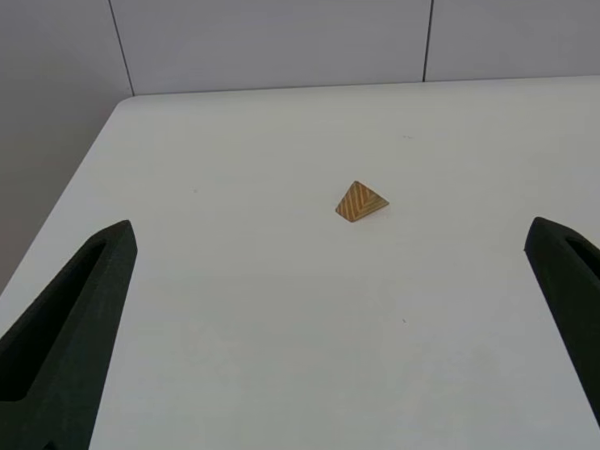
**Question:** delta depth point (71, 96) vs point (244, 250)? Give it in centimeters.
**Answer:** 28.1

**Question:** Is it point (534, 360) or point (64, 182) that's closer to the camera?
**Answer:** point (534, 360)

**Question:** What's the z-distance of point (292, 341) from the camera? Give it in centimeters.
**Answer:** 36.3

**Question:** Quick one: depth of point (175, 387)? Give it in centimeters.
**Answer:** 33.7

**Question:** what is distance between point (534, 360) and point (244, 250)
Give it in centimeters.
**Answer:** 23.9

